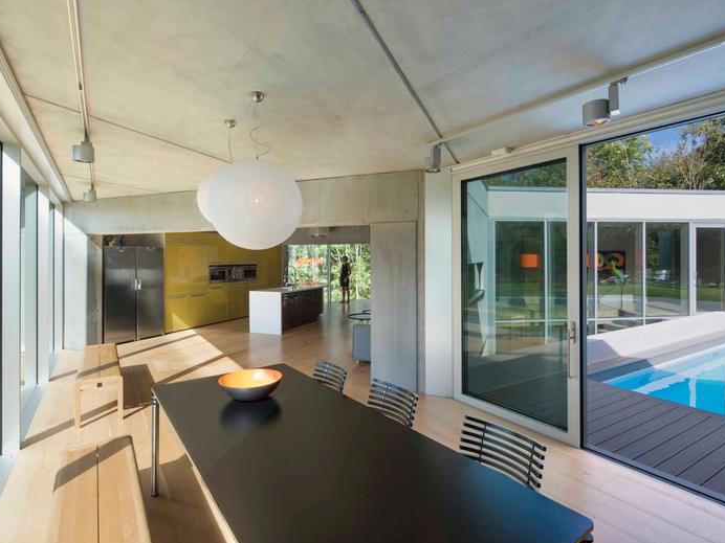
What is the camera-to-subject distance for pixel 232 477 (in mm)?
1428

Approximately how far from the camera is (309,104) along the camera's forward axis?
258 cm

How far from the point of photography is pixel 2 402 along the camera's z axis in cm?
311

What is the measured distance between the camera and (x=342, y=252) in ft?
47.2

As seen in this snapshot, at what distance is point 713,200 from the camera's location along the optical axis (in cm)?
789

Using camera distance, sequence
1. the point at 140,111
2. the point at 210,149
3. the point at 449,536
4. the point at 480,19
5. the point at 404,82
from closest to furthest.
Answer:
the point at 449,536
the point at 480,19
the point at 404,82
the point at 140,111
the point at 210,149

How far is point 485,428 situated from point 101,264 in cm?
760

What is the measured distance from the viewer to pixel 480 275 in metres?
4.20

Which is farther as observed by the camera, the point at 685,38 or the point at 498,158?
the point at 498,158

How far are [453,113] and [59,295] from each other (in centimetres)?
730

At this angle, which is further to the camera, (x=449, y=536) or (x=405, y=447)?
(x=405, y=447)

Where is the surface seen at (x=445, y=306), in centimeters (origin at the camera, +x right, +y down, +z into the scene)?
(97, 40, 442)

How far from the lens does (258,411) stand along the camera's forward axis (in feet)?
6.92

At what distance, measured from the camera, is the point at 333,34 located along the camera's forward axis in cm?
176

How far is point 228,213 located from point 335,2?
1.00 meters

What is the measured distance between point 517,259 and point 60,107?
395 cm

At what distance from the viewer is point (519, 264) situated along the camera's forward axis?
377 cm

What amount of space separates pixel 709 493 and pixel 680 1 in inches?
118

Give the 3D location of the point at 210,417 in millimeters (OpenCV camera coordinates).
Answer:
(-803, 773, 2022)

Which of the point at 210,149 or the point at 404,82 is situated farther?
the point at 210,149

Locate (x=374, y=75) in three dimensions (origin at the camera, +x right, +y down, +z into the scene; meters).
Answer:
(0.07, -1.12, 2.17)

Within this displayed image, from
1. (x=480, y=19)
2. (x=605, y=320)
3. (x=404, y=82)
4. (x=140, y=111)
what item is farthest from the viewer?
(x=605, y=320)

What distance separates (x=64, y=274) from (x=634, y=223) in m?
10.9
